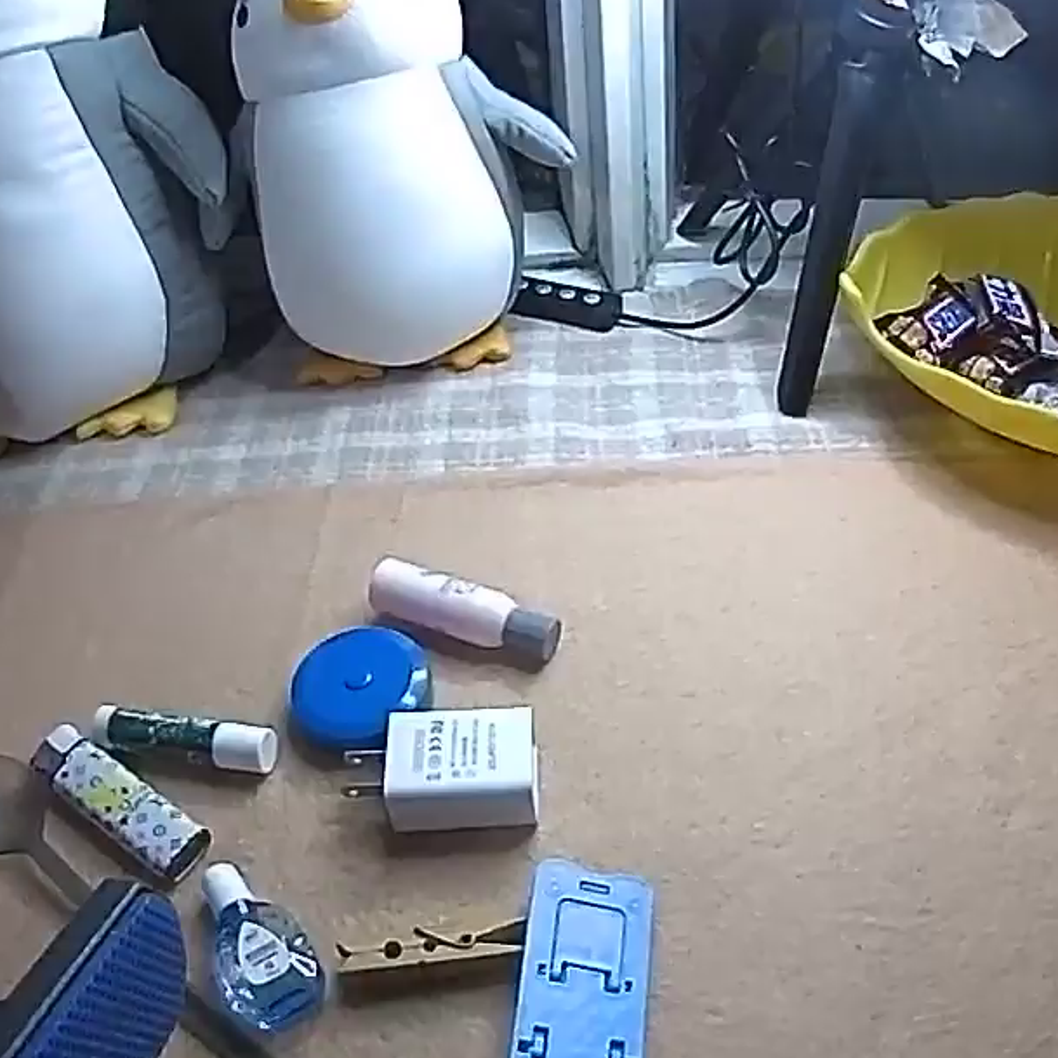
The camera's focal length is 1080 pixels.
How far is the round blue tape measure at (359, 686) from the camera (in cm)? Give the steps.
Real size ≈ 5.3 cm
Opposite edges: (304, 742), (409, 638)
Size in pixels = √((409 − 304)² + (742 − 638)²) = 148 px
Depth = focal length × real size / size in pixels = 1080 × 5.3 / 148 = 38.7 cm
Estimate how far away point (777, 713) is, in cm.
36.7
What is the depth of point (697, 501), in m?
0.443
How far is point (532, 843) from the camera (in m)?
0.334
